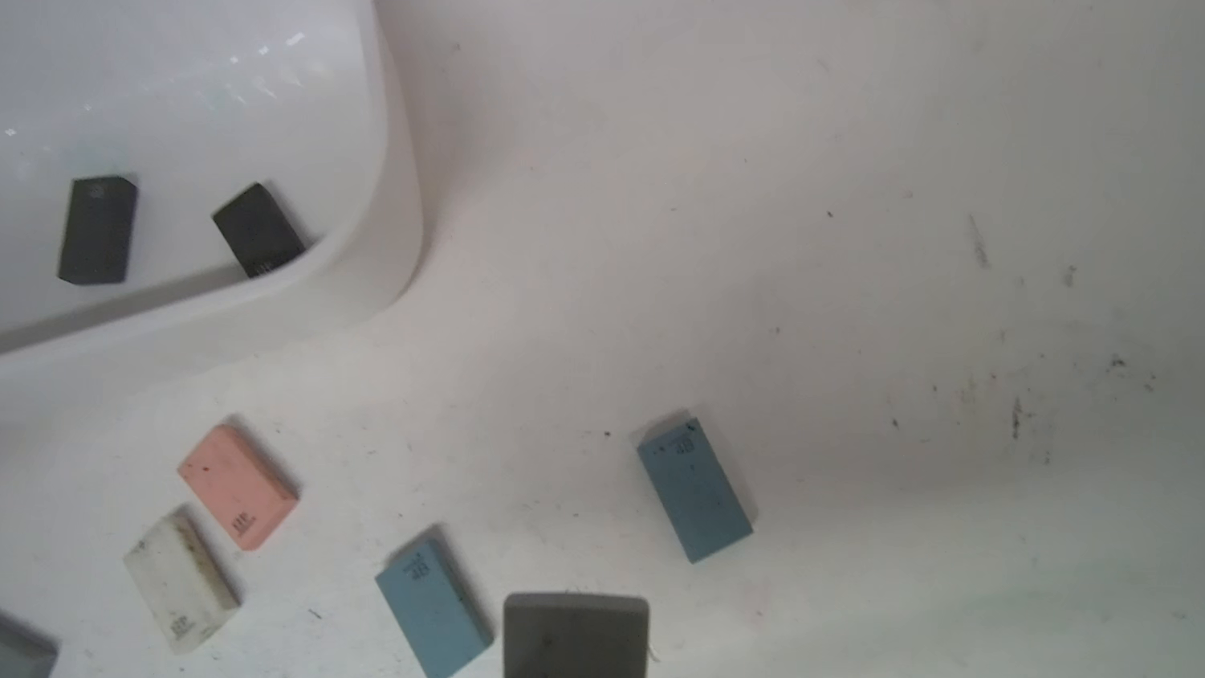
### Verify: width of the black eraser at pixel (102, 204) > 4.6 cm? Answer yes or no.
no

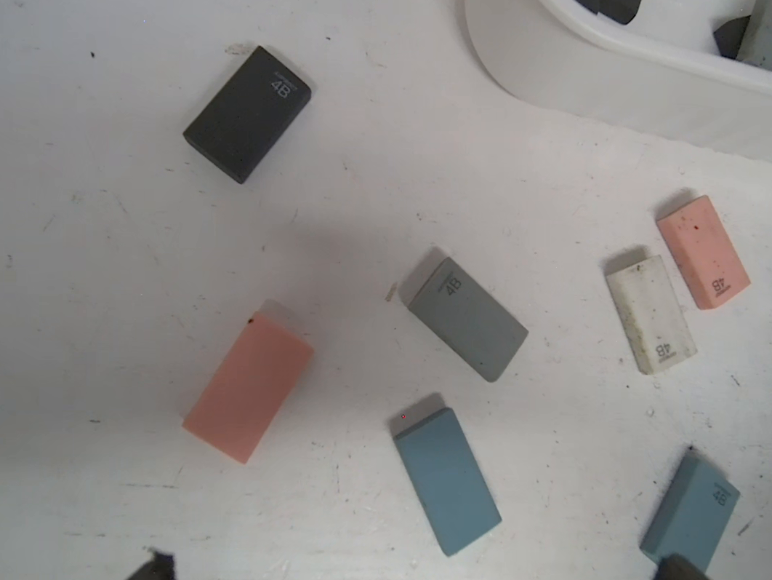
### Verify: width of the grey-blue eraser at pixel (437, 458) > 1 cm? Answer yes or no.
yes

